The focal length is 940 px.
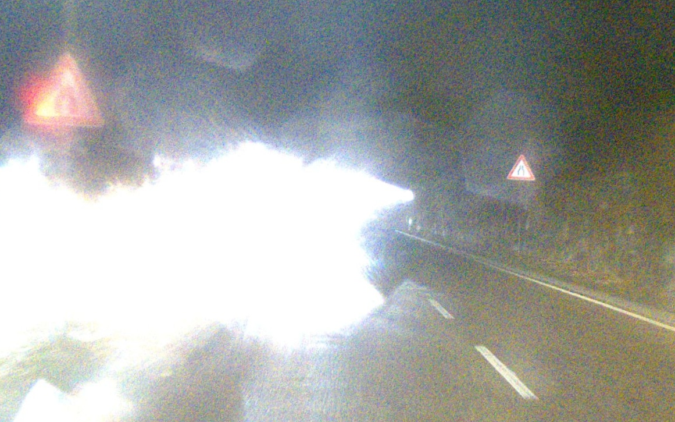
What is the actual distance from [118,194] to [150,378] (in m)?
2.38

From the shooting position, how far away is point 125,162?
10323mm

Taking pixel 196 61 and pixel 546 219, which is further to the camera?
pixel 546 219

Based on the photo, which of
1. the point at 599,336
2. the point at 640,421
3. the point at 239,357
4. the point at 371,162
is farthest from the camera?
the point at 371,162

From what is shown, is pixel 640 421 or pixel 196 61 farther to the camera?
pixel 196 61

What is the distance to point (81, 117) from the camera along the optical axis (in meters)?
10.3

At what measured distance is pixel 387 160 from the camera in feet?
220

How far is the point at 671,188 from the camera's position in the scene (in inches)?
675

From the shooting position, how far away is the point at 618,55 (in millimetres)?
30022

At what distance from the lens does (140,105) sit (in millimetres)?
10400

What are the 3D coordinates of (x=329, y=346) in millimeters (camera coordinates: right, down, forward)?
(-85, 1469, 10711)

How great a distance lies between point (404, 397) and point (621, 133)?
90.2 ft

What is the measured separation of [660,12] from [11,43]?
19748 millimetres

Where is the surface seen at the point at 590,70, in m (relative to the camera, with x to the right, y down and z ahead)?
(9.07, -4.82, 33.18)

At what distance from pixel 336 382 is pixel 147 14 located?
448 centimetres

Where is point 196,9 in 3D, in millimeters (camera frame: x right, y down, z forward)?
(-1544, -2111, 10407)

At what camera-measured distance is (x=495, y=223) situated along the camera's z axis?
3481 cm

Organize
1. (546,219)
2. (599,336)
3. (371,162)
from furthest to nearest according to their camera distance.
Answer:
(371,162)
(546,219)
(599,336)

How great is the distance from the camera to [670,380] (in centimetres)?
871

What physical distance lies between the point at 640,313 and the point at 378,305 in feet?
13.7

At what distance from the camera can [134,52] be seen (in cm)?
1037

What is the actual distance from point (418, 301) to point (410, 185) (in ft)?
168
